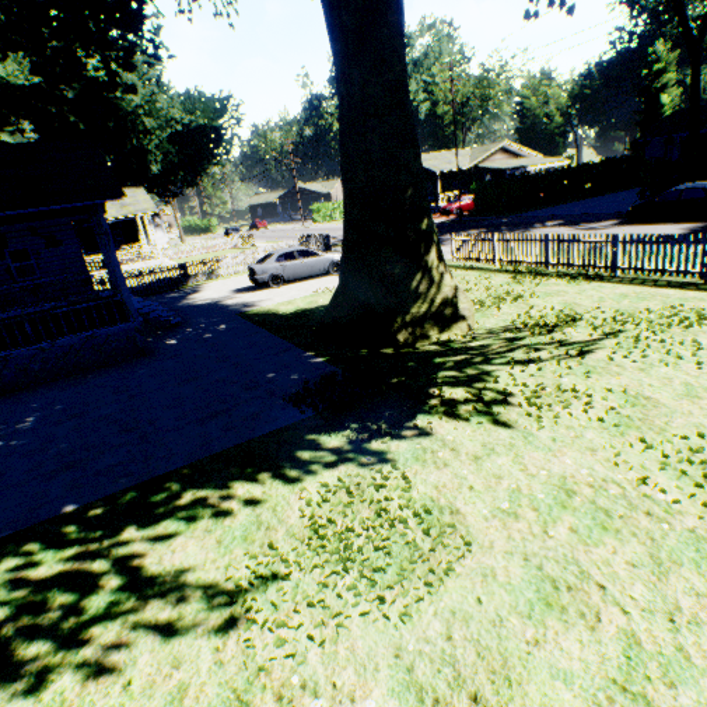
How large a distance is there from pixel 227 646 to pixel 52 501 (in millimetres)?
4322

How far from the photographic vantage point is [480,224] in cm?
3387

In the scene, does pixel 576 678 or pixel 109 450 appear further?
pixel 109 450

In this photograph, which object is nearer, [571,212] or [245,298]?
[245,298]

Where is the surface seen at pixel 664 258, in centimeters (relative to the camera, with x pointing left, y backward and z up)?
(-899, -1285, 277)

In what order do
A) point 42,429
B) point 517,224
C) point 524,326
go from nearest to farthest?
1. point 42,429
2. point 524,326
3. point 517,224

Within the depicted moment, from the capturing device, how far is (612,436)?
243 inches

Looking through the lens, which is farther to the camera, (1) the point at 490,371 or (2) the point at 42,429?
(2) the point at 42,429

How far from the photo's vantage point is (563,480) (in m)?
5.46

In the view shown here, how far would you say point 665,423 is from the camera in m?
6.26

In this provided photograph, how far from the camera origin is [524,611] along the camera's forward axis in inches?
155

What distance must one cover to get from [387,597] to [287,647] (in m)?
1.00

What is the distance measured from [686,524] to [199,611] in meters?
5.02

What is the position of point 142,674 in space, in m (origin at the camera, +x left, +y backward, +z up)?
(1.85, -3.95, -2.80)

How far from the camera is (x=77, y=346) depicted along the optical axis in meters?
12.6

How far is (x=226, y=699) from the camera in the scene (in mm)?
3628

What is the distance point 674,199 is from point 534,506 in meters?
23.7

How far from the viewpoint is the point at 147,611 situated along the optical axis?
458cm

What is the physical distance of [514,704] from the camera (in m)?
3.27

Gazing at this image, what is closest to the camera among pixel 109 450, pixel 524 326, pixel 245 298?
pixel 109 450

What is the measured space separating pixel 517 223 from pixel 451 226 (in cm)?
612

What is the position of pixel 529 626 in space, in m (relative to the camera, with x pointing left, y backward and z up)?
(-1.50, -3.80, -2.32)

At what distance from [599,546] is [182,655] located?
4.10 m
